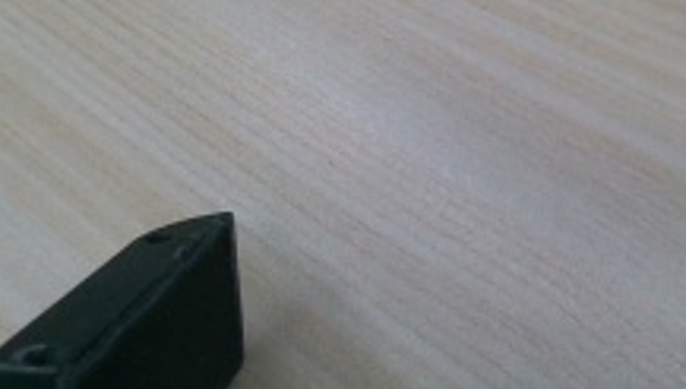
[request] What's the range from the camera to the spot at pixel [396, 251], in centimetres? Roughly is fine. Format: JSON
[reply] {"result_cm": 11}
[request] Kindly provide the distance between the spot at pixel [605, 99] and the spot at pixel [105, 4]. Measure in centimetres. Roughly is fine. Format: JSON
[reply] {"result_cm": 10}
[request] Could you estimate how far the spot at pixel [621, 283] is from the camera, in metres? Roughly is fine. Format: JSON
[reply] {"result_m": 0.10}
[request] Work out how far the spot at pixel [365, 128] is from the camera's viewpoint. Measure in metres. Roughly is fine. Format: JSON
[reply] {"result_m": 0.12}
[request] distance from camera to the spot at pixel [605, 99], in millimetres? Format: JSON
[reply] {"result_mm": 115}
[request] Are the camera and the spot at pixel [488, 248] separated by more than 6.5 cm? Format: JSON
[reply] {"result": true}
